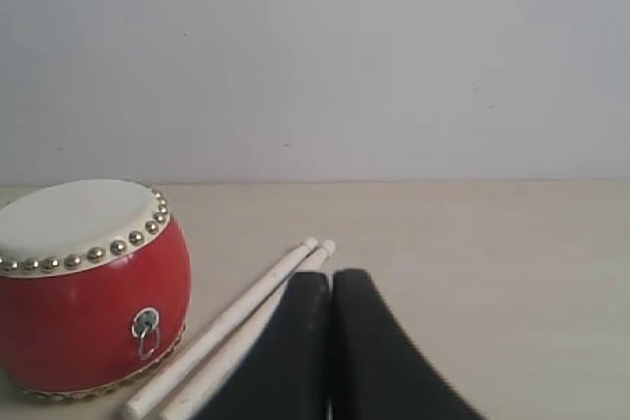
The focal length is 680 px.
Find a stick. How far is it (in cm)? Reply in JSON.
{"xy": [166, 380], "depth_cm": 44.2}
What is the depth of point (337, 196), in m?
0.692
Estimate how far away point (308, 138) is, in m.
0.718
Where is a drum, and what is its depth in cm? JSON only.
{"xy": [80, 275], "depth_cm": 41.9}
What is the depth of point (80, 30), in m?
0.696
